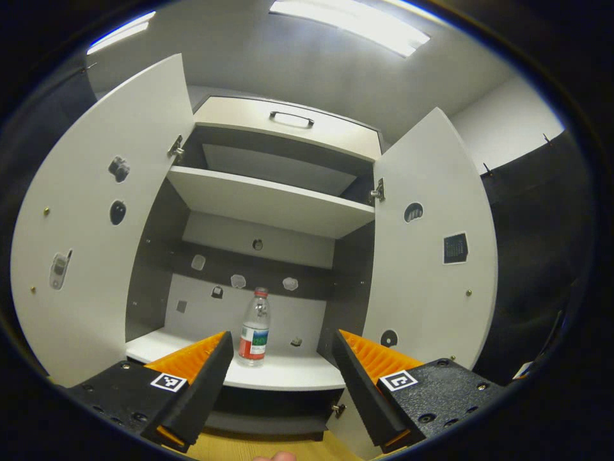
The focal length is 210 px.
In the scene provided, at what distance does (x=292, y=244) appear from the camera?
0.630 m

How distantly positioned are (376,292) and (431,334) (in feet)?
0.551

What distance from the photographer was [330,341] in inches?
19.44

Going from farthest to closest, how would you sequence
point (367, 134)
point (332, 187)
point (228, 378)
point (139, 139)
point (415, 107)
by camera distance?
point (415, 107) → point (332, 187) → point (367, 134) → point (228, 378) → point (139, 139)

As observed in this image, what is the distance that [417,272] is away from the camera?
272mm

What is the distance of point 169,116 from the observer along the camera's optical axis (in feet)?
0.820

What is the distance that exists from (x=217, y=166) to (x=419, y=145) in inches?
21.61

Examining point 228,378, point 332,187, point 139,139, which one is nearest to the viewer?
point 139,139

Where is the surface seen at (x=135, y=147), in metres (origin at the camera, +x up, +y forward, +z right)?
(0.144, 0.197, -0.247)

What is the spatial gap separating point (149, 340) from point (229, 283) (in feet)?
0.999

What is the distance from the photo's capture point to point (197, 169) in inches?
13.56

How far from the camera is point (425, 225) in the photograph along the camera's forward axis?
277mm

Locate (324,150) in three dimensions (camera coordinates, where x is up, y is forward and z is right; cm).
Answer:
(21.2, 44.4, 4.5)

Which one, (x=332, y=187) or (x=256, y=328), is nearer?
(x=256, y=328)

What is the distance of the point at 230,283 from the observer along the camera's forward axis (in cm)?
54.5

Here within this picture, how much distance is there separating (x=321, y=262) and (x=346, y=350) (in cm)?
52.7

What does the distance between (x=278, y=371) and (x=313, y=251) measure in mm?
412

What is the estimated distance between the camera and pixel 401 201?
1.133 ft

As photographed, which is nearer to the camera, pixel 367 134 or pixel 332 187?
pixel 367 134

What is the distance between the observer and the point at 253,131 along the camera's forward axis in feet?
1.316

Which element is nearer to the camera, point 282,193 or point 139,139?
point 139,139

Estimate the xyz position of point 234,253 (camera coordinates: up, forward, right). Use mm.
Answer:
(-79, 573, -214)

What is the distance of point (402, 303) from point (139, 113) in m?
0.517
